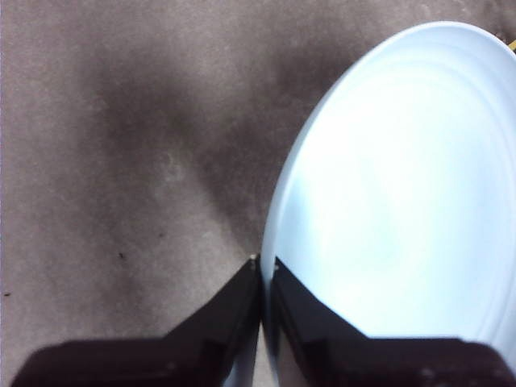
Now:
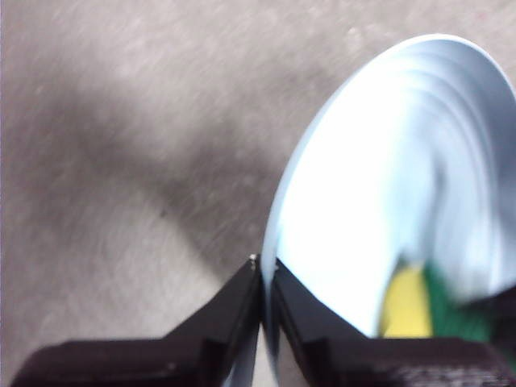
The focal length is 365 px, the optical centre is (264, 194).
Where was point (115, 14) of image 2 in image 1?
out of view
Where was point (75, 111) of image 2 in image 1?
[252, 74]
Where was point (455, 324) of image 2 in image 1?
out of view
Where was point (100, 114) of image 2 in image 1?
[270, 80]
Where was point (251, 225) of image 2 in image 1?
hidden
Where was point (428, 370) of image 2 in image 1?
on the gripper
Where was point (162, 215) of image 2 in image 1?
hidden
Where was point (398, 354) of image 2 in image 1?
on the gripper
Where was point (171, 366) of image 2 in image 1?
on the gripper
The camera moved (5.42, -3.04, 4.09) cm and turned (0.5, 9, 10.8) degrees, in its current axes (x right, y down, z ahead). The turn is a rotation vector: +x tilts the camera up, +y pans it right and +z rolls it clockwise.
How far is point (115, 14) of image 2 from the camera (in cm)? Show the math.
Match in image 1: out of view, so can't triangulate
Depth by eye ≈ 27.3 cm
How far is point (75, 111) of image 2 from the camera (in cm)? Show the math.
Match in image 1: (252, 74)
Lens distortion: small
Without the rotation = (252, 74) rotated by (-0.5, -9, -10.8) degrees = (172, 85)
Disparity in x = 172 − 75 = 97 px
Pixels from centre = 172 − 264 = -92 px
Depth = (focal length × move right − pixels from centre × move ahead) ÷ disparity = (365 × 5.42 − (-92) × 4.09) ÷ 97 = (1978.3 − (-376.28)) ÷ 97 = 2354.58 ÷ 97 = 24.3 cm
